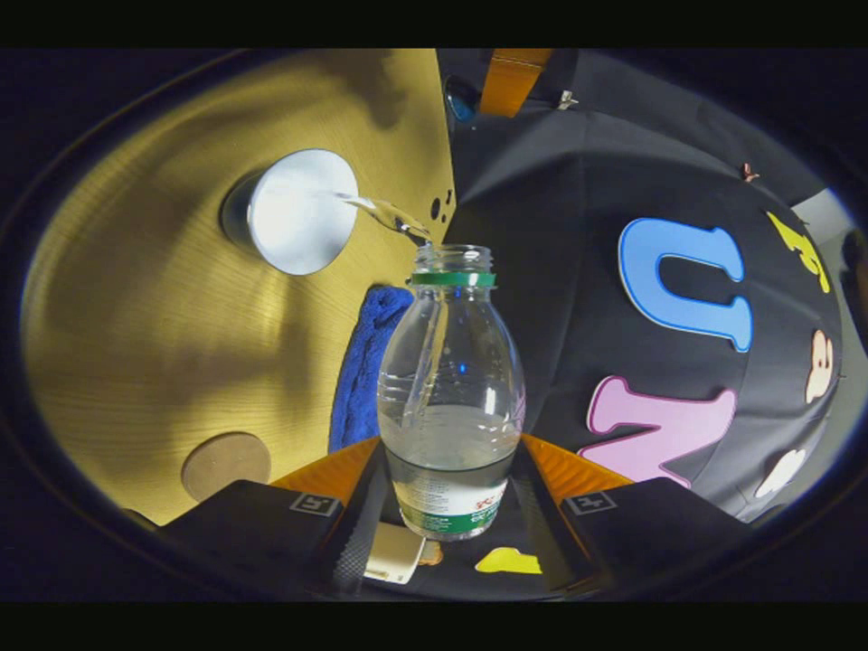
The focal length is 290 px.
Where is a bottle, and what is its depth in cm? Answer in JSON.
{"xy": [450, 385], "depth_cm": 10.1}
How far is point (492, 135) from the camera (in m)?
0.381
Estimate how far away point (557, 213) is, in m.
0.408
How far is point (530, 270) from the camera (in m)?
0.465
